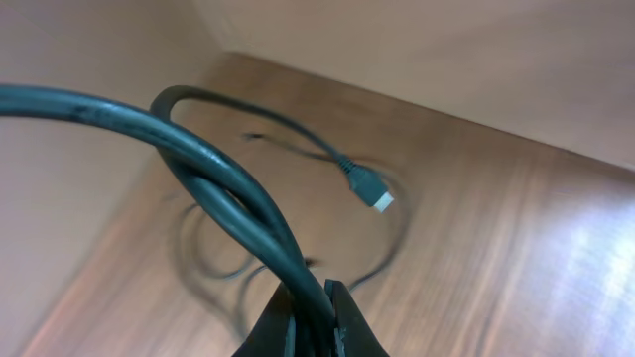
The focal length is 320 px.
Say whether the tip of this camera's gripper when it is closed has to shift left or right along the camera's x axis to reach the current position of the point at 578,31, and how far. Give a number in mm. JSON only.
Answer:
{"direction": "right", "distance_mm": 257}

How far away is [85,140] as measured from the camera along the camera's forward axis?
20.63 inches

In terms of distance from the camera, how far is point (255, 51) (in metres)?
0.663

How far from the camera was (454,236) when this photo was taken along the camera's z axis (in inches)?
18.40

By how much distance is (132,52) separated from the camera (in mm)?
532

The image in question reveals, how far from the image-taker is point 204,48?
653mm

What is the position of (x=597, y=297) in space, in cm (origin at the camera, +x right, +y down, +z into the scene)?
(35.6, 15.1, 40.1)

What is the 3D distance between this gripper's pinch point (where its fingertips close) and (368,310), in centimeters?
40.2

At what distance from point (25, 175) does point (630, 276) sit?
83.6cm

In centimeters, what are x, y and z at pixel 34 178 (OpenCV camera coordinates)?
(-42.4, 0.1, 48.2)

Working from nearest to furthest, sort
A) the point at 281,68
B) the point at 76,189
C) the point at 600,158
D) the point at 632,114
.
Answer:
the point at 632,114 → the point at 600,158 → the point at 76,189 → the point at 281,68

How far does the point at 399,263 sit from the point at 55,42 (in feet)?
1.886

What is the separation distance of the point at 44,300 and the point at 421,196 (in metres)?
0.680

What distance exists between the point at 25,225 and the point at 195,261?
0.861 feet

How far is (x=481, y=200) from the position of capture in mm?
477

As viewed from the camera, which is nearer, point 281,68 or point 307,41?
point 307,41

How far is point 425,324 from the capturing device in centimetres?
43.4

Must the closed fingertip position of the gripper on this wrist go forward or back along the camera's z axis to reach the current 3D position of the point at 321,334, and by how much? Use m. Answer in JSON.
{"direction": "back", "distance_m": 0.020}

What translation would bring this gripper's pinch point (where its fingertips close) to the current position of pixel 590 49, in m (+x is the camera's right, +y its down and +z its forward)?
(0.278, -0.164, 0.225)

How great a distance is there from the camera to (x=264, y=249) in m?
0.071

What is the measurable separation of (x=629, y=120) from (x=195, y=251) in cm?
63.2

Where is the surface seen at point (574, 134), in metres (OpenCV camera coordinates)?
(0.356, -0.059, 0.435)

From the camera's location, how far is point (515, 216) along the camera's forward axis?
45.8 centimetres

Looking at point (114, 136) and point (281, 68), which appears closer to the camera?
point (114, 136)

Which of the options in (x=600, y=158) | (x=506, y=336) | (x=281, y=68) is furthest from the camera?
(x=281, y=68)

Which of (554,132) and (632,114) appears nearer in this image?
(632,114)

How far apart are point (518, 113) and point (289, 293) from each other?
0.487 m
